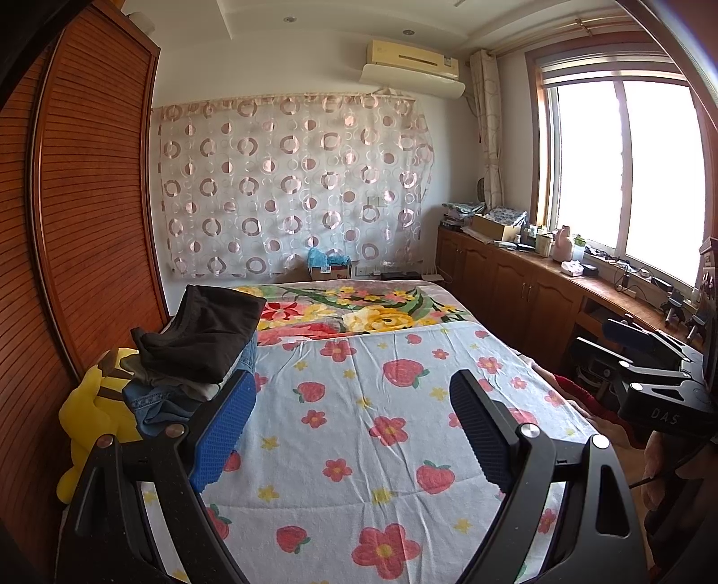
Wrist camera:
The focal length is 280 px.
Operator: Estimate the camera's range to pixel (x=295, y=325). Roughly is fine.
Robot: That's 117 cm.
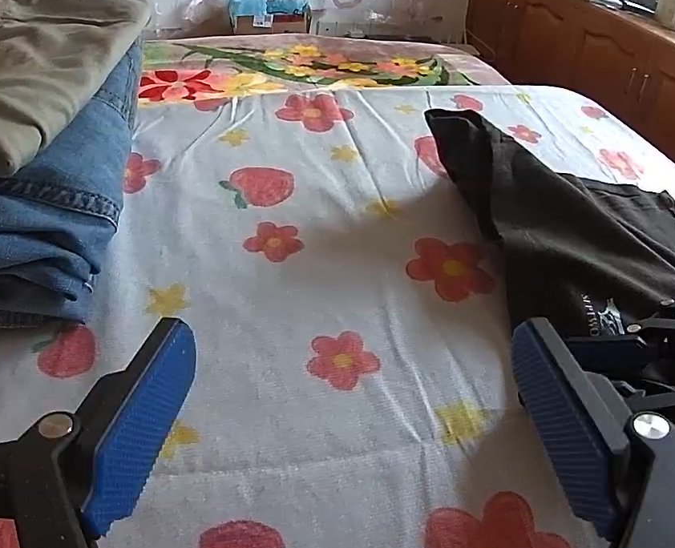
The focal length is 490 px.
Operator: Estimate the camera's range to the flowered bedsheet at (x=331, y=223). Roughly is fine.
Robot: That's 32 cm.
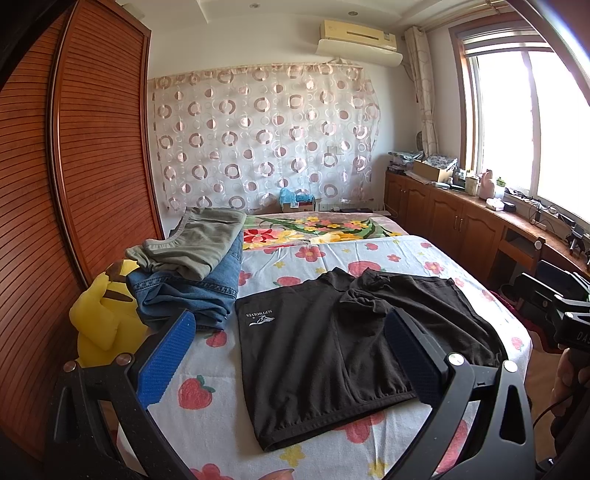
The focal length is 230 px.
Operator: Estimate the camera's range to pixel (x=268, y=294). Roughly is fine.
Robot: That's 40 cm.
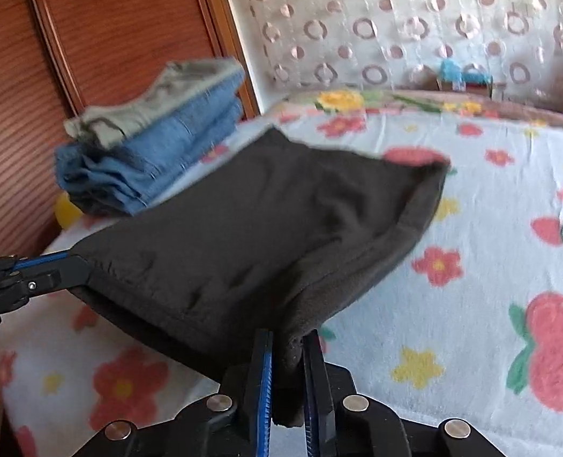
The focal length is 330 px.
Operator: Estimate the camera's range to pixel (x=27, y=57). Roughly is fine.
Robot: That's 65 cm.
